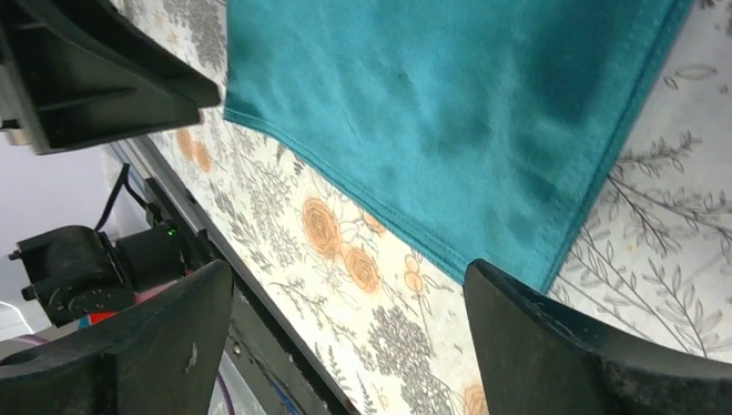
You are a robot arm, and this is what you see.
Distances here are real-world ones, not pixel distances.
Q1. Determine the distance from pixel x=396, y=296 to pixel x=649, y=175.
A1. 0.147 m

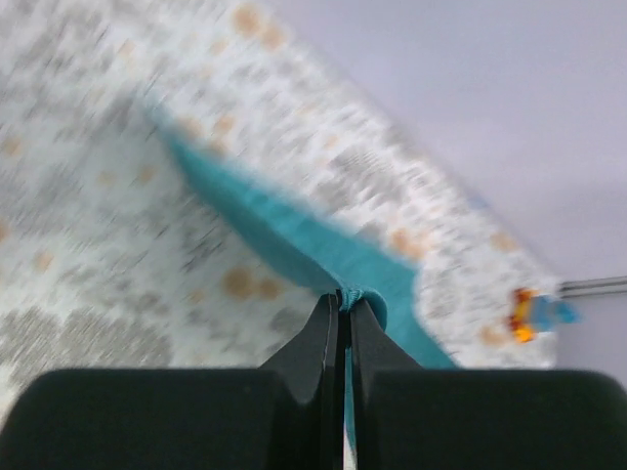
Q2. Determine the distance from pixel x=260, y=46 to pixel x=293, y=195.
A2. 0.212 m

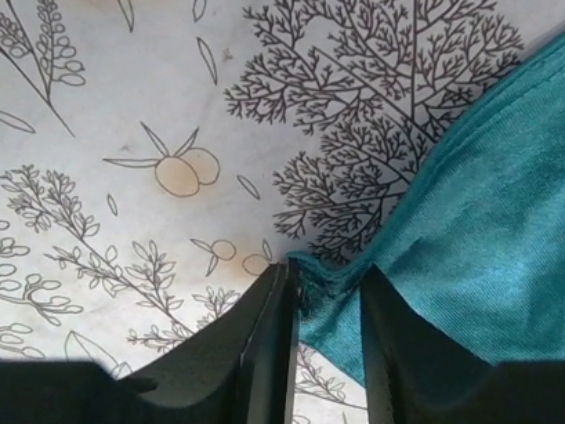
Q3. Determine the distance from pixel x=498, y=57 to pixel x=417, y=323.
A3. 0.057 m

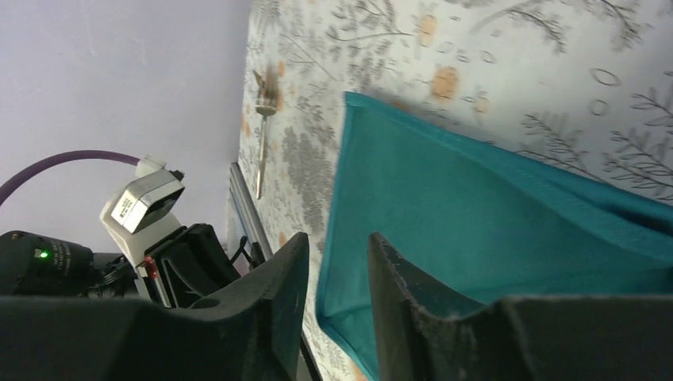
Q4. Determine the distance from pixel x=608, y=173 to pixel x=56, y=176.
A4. 0.768 m

